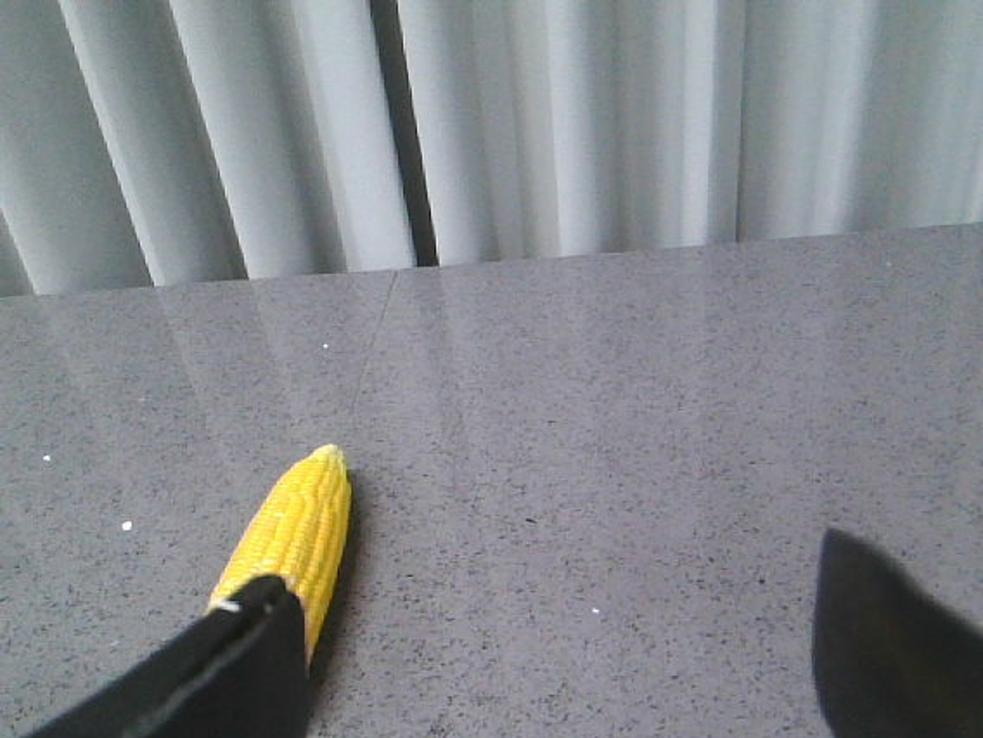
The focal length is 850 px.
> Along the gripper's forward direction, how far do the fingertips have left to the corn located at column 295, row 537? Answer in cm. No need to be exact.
Roughly 25 centimetres ahead of the tips.
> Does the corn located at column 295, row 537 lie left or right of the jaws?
Left for the corn located at column 295, row 537.
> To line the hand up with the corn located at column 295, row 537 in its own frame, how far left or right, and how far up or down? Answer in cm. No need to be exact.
It's 12 centimetres to the left and 13 centimetres down in the gripper's frame.
